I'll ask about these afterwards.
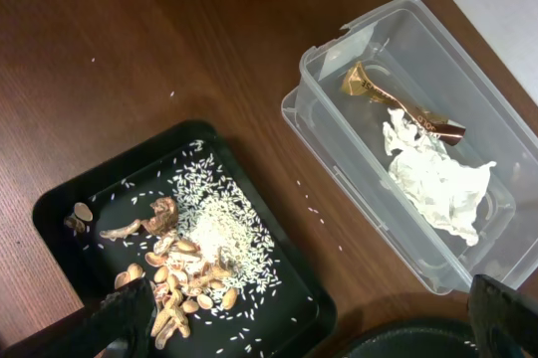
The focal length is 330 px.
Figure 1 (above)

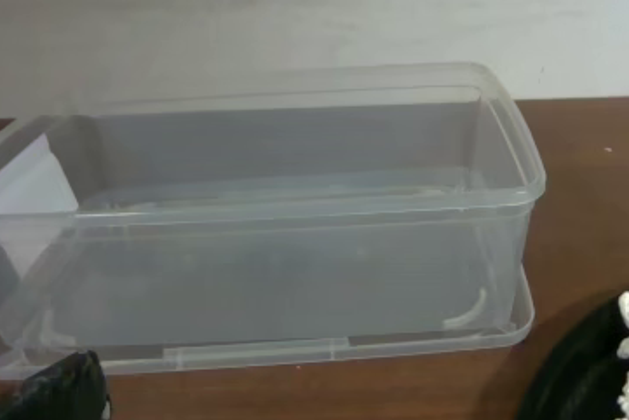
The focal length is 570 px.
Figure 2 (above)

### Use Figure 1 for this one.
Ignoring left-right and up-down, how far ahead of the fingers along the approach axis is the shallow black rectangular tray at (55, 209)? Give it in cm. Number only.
19.9

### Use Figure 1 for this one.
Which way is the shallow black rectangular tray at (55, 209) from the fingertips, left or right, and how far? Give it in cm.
left 25.5

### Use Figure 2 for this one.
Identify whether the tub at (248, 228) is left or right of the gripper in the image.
left

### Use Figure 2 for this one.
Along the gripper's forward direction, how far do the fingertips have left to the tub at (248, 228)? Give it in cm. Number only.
16.1

